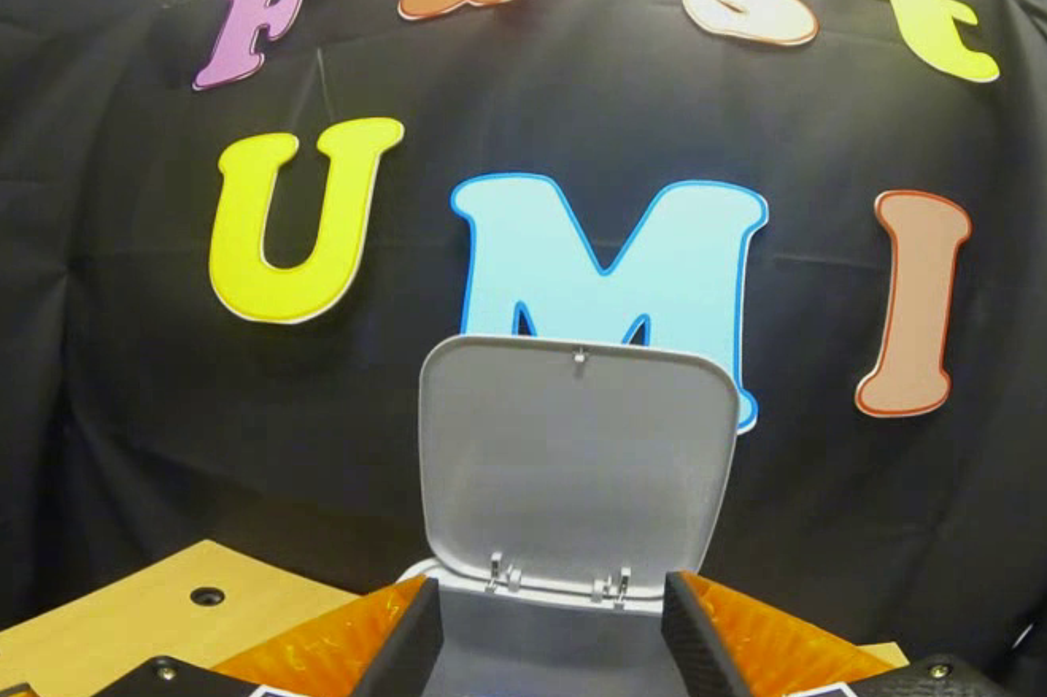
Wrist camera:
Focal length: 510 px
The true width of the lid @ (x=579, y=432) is 7.6 inches.
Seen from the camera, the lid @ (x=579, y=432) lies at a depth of 11.6 inches.
